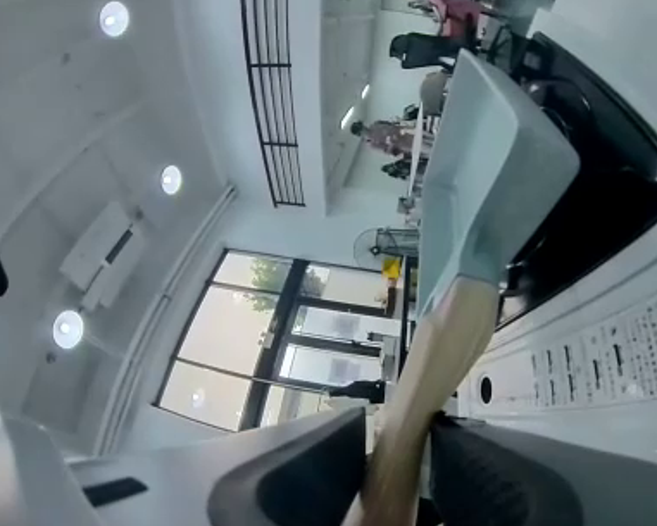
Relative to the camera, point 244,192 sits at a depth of 6.31 m.
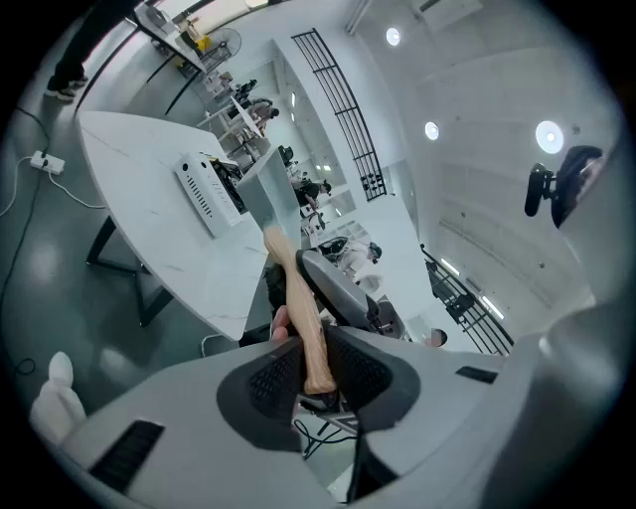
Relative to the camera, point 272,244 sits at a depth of 0.12 m.
